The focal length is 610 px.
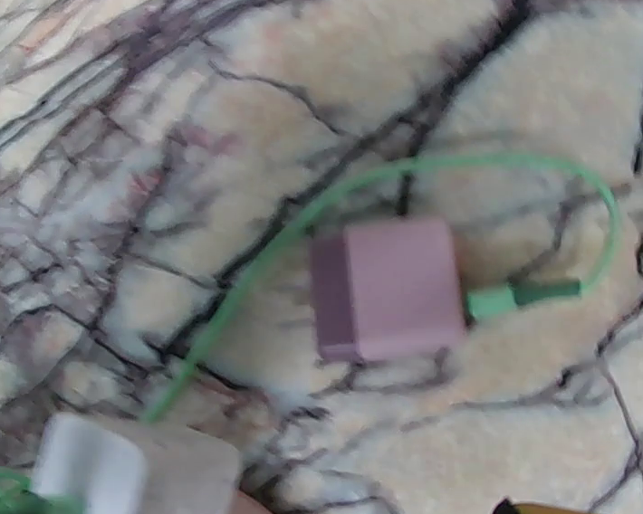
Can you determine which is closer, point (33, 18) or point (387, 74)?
point (387, 74)

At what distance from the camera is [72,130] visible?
271mm

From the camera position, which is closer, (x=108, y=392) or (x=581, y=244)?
(x=581, y=244)

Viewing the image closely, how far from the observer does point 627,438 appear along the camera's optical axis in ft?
0.570

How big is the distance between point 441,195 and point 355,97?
0.171 ft

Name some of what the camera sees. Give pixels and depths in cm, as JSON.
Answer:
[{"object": "white plug", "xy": [141, 504], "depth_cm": 13.5}, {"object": "pink plug", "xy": [390, 287], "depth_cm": 18.2}]

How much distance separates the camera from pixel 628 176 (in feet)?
0.622

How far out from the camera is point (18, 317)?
25.9cm

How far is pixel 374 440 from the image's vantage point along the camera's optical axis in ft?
0.658

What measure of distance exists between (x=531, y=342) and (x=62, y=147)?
225mm

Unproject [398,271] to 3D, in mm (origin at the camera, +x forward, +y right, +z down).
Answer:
(183, 23, 4)

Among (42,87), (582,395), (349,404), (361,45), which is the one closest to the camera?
(582,395)

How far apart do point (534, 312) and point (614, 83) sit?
88 millimetres

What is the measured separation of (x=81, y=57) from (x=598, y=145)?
244 millimetres

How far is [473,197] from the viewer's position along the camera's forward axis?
0.678 ft

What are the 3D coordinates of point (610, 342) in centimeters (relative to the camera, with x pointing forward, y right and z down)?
(18.2, 9.7, 3.0)

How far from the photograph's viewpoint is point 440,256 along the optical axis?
0.592 ft

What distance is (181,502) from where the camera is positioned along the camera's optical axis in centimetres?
15.0
